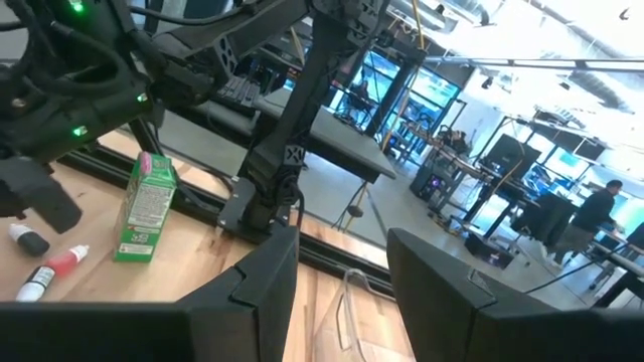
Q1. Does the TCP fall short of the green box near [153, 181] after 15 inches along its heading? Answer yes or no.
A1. no

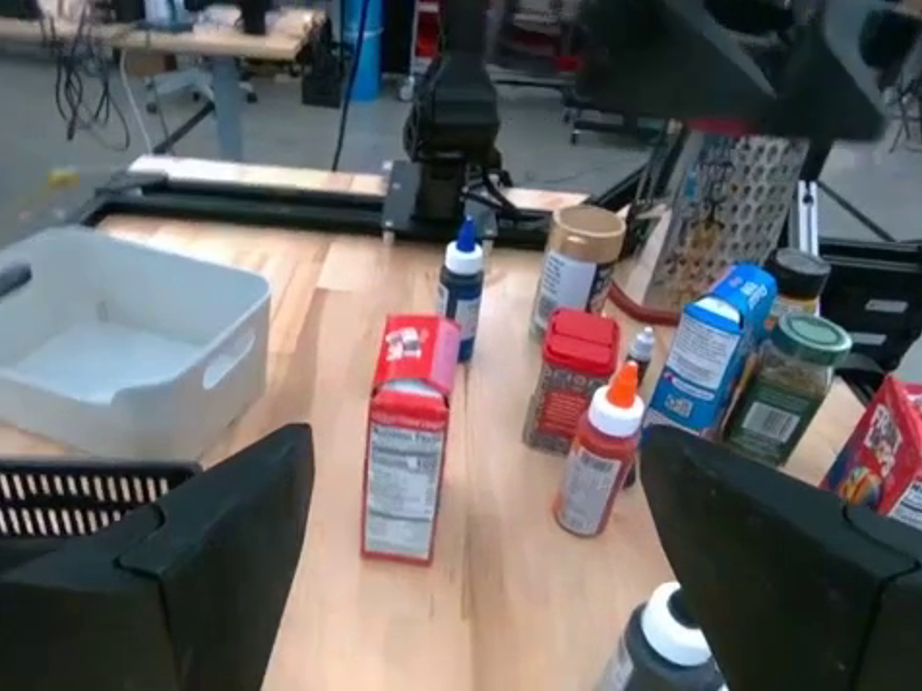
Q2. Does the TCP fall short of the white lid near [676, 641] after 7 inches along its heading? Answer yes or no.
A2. no

